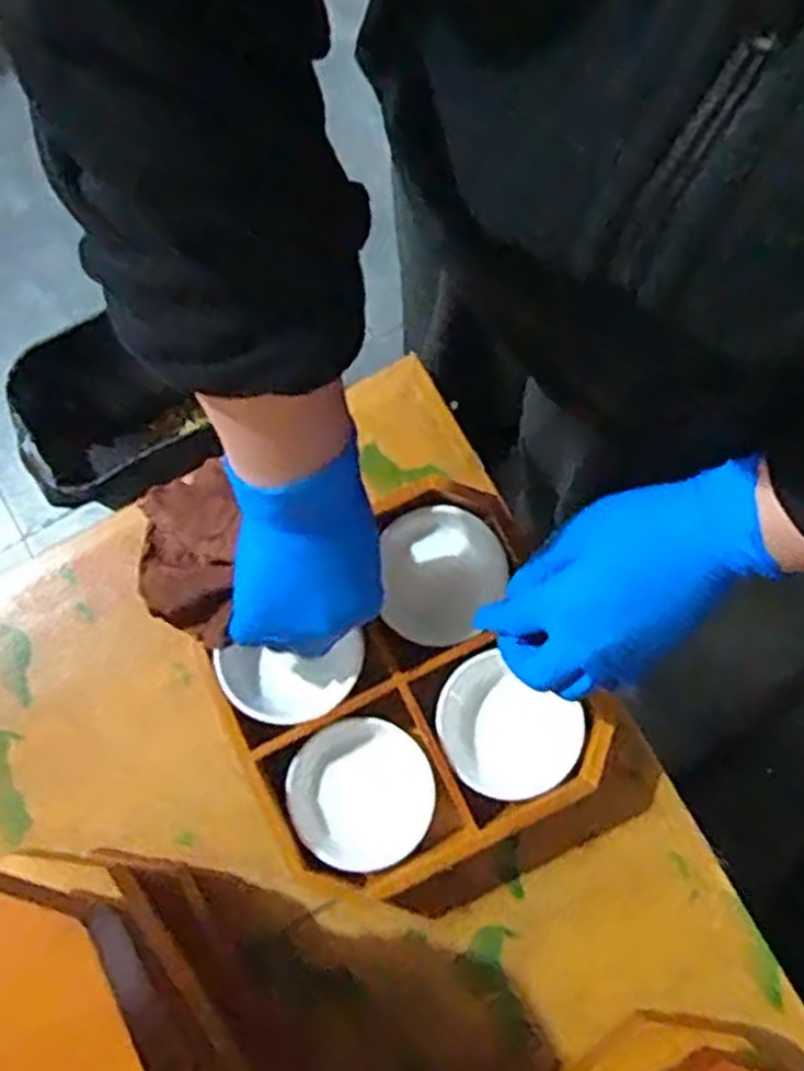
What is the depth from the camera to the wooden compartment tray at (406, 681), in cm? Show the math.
Edge pixels: (300, 878), (614, 704)
Real size across the line of sight: about 22.0 cm
Apparent size = sqrt((614 - 300)^2 + (878 - 704)^2) = 359 px
Focal length: about 850 px
Distance from the camera = focal length * real size / apparent size = 850 * 22.0 / 359 = 52.1 cm
